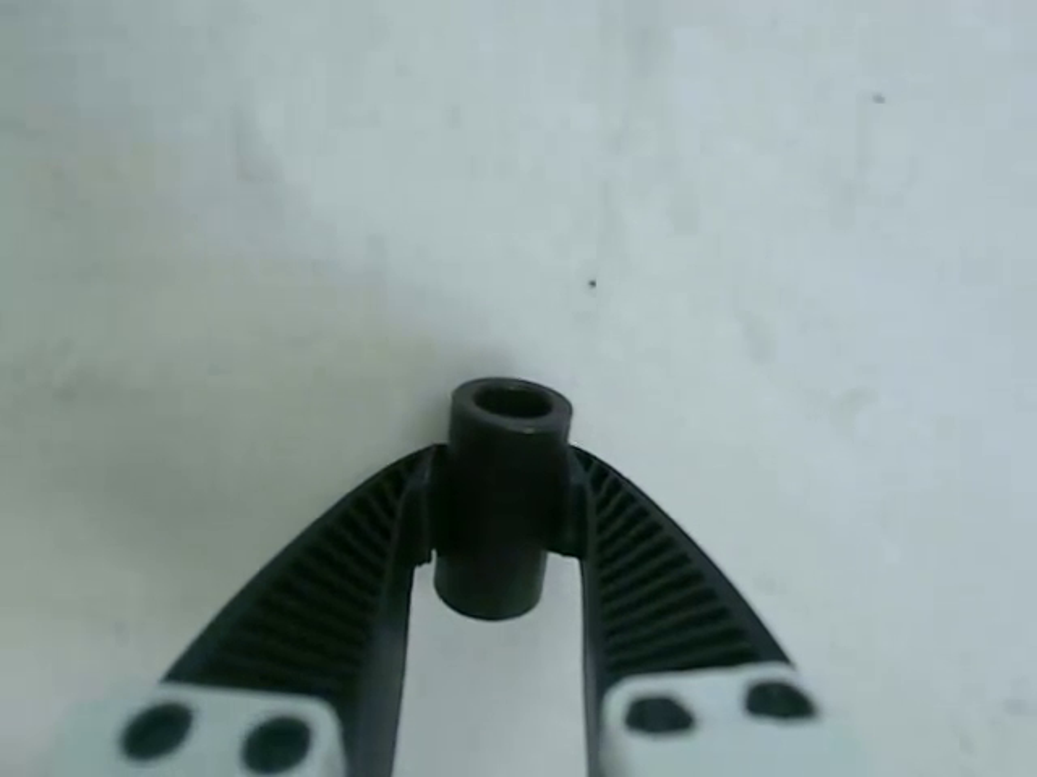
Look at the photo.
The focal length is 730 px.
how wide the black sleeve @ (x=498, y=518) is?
~2.5 centimeters
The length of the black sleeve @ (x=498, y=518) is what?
~4.0 centimeters
